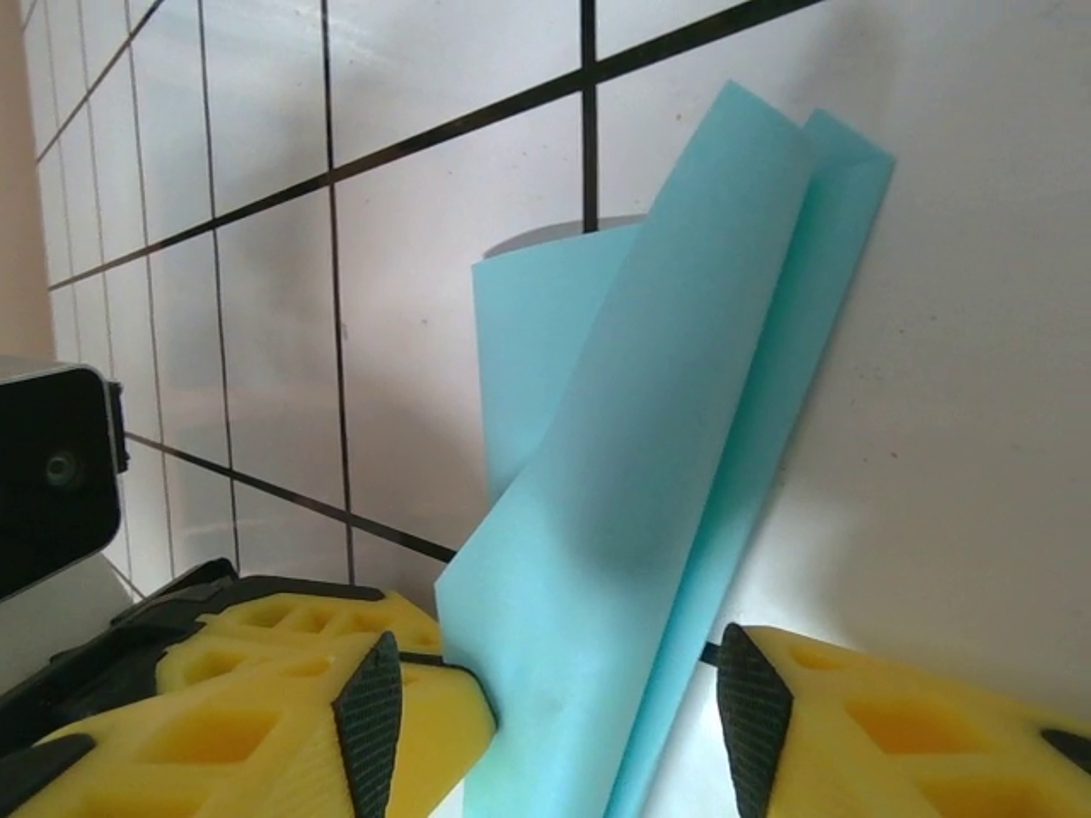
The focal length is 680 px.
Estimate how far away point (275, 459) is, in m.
0.240
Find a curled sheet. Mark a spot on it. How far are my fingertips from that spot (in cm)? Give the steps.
Where the fingertips would meet: pixel (559, 664), depth ~ 9.3 cm
Curled sheet: pixel (611, 459), depth ~ 10.5 cm
Forward = object depth - fingertip depth = 10.5 - 9.3 = 1.2 cm
Right of the fingertips ~ 0.8 cm
Down from the fingertips ~ -2.8 cm
Total distance = sqrt(forward**2 + right**2 + down**2) = sqrt(1.2**2 + 0.8**2 + (-2.8)**2) = 3.1 cm
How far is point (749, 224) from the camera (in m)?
0.091
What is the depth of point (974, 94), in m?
0.079
